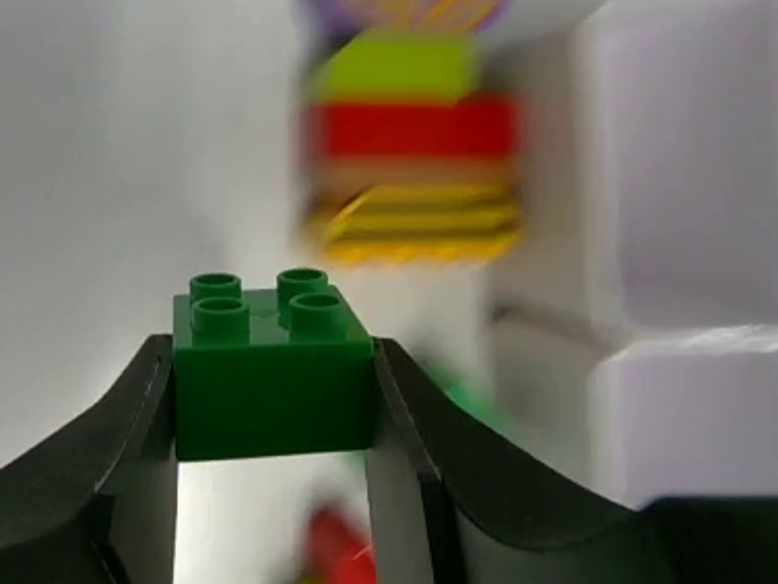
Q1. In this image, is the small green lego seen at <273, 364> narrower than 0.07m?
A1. Yep

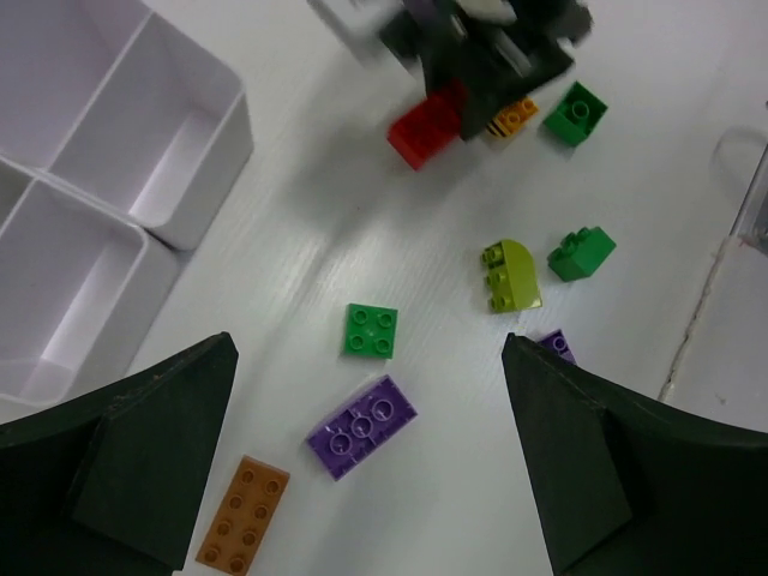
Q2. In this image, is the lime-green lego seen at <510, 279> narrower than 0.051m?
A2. Yep

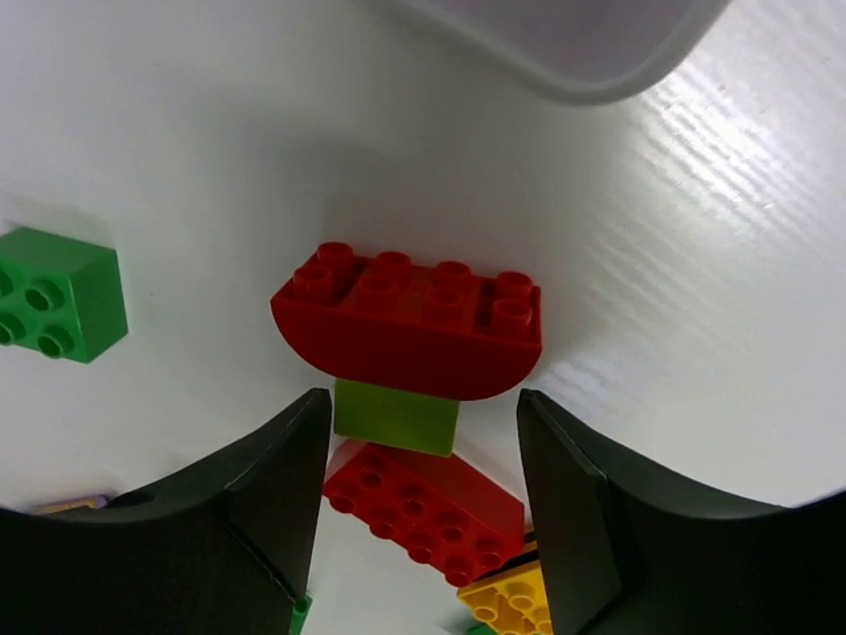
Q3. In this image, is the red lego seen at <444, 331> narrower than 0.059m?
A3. Yep

